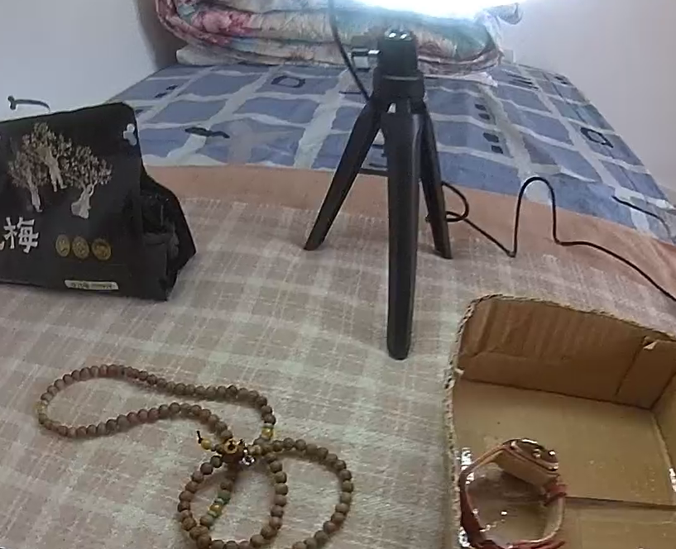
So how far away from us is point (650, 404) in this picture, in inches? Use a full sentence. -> Point (650, 404) has a depth from the camera of 11.6 inches.
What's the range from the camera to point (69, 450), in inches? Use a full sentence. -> The depth of point (69, 450) is 9.8 inches.
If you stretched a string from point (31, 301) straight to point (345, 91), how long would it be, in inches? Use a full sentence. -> Measured in 3D, the distance from point (31, 301) to point (345, 91) is 27.2 inches.
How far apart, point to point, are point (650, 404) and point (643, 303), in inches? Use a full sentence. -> Point (650, 404) and point (643, 303) sit about 5.6 inches from each other.
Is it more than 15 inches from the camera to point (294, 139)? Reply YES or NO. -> YES.
